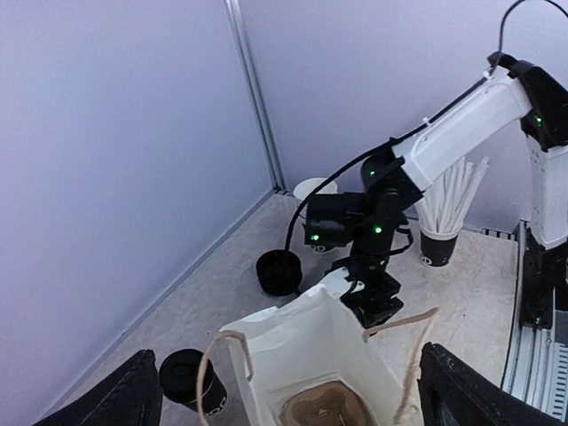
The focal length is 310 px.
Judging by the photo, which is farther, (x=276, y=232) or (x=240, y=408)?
(x=276, y=232)

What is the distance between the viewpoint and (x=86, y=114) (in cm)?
49.8

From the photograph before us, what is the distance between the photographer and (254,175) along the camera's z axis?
939mm

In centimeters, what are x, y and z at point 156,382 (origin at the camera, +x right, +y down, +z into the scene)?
(-4.5, 5.9, 9.2)

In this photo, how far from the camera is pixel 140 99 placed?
0.59 m

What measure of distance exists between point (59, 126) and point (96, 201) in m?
0.17

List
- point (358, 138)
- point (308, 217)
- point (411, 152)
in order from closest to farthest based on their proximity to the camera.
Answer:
point (411, 152)
point (308, 217)
point (358, 138)

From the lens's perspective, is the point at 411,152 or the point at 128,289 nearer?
the point at 411,152

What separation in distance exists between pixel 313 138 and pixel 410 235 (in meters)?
0.38

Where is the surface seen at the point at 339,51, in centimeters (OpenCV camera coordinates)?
(12.9, -37.9, 66.3)

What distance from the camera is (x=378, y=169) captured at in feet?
1.20

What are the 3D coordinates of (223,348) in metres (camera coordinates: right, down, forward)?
(-0.117, 0.255, 0.551)

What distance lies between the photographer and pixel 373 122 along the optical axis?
2.384 ft

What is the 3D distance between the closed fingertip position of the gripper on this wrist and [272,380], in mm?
294

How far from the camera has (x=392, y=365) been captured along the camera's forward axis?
45.3 cm

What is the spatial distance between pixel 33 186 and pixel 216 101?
49.3 centimetres

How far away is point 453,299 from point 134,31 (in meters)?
0.84

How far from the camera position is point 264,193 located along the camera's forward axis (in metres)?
0.99

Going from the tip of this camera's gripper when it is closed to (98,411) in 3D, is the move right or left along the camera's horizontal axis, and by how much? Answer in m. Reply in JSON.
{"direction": "left", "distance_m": 0.047}

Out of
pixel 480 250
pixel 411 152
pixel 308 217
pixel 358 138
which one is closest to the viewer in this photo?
pixel 411 152

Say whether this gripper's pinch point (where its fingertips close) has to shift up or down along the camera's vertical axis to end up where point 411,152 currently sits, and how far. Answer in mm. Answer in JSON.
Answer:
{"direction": "up", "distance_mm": 120}

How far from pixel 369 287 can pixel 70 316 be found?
1.916 ft

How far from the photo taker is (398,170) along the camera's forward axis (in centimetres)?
33.9

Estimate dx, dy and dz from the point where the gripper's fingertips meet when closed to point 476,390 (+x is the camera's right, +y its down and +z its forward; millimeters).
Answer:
(47, -6, -34)

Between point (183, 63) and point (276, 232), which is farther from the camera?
point (276, 232)

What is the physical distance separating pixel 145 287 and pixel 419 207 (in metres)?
0.62

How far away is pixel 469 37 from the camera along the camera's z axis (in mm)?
481
